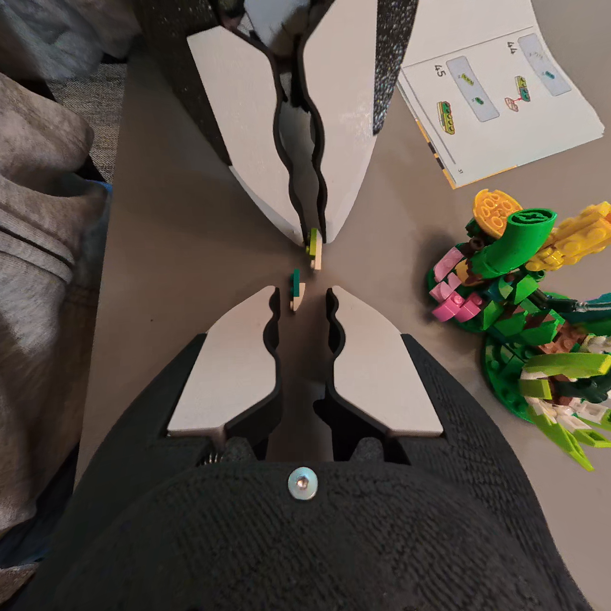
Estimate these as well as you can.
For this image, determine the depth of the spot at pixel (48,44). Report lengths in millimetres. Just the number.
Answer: 172
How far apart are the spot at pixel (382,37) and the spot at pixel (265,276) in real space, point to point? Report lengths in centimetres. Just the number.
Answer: 11.0
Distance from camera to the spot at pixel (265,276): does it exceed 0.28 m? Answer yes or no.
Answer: no
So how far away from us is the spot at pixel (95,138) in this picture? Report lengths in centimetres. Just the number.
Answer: 98.5
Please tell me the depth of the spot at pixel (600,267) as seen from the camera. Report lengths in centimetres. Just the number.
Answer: 16.4
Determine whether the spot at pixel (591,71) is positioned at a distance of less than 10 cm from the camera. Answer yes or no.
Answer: no
